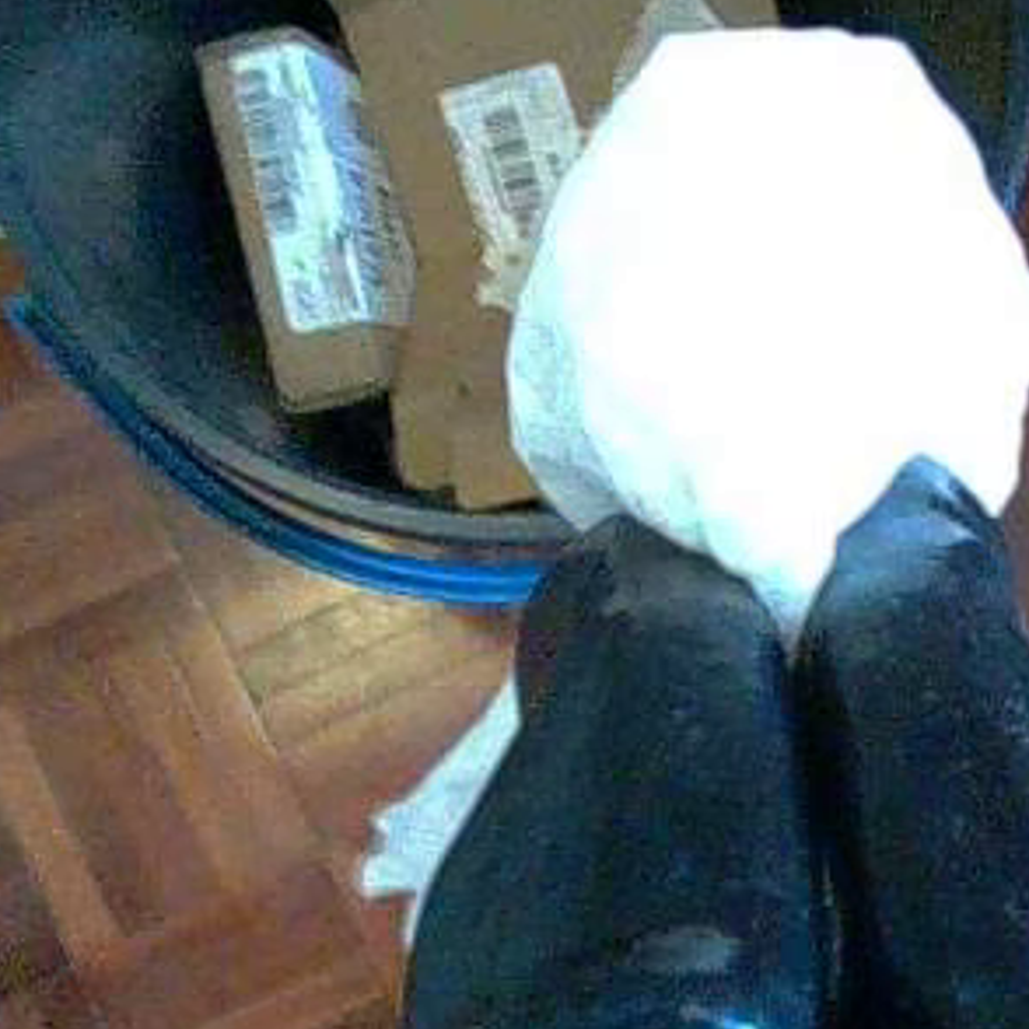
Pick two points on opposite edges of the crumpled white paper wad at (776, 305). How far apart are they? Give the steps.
True span: about 3.4 cm
Endpoints: (555, 196), (1023, 426)
Apparent span = sqrt((1023 - 555)^2 + (426 - 196)^2) = 521 px
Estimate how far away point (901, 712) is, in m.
0.063
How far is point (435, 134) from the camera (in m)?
0.522
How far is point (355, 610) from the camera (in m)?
0.679
